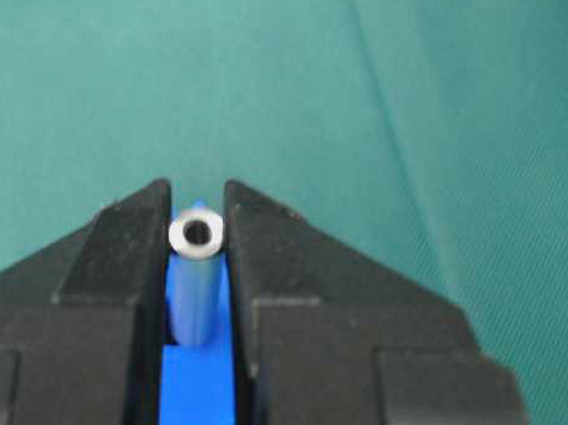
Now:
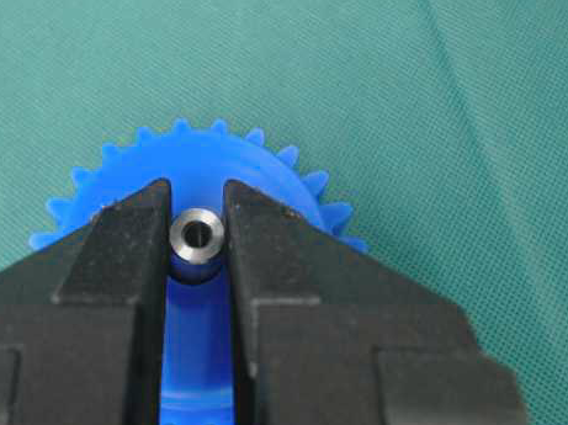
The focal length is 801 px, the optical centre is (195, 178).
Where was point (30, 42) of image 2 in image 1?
[36, 126]
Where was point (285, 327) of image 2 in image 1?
on the gripper
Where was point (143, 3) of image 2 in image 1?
[135, 93]
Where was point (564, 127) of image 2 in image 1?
[496, 208]
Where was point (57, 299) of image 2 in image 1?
on the gripper
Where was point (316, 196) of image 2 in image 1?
hidden
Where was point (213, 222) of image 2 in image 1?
moved
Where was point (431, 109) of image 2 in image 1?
[382, 190]
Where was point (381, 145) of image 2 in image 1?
[338, 222]
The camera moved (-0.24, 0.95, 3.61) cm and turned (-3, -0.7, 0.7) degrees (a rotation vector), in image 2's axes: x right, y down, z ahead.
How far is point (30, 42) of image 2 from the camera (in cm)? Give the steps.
Same point in image 1: (36, 126)
Lens distortion: small
Without the rotation = (36, 126) rotated by (3, 0.7, -0.7) degrees = (45, 86)
Shift in y = 86 - 42 = 44 px
Pixels from centre = 86 - 178 = -92 px
Depth = (focal length × move down - pixels from centre × move ahead) / shift = (801 × 0.95 - (-92) × 3.61) / 44 = (760.95 - (-332.12)) / 44 = 1093.07 / 44 = 24.8 cm
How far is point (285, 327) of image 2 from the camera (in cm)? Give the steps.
Same point in image 1: it moves with the camera, so can't triangulate
Estimated depth ≈ 9.1 cm
